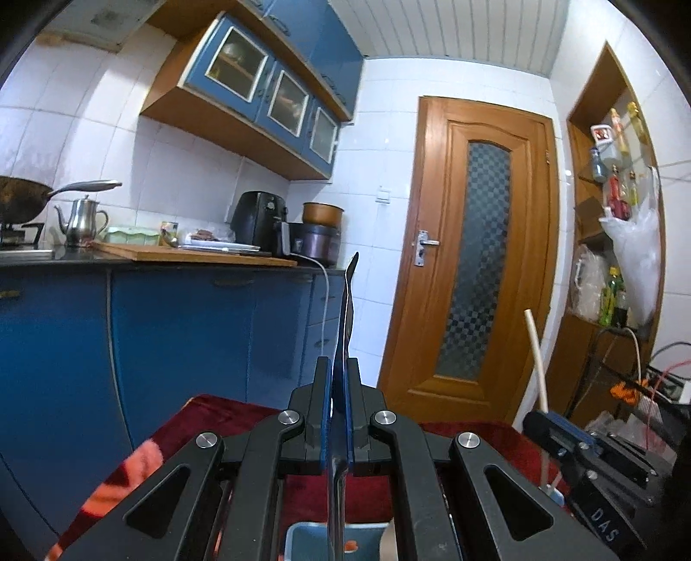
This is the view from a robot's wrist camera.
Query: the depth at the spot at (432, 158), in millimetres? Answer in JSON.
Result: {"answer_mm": 1205}
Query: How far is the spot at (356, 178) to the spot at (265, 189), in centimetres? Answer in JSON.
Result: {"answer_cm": 53.9}
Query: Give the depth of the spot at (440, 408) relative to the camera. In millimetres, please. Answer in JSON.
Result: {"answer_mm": 1283}
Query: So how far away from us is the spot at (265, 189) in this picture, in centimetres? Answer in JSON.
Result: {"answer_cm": 143.7}
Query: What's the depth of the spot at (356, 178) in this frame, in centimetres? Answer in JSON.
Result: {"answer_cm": 146.1}
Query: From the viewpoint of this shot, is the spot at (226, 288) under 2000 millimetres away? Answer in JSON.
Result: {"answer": true}
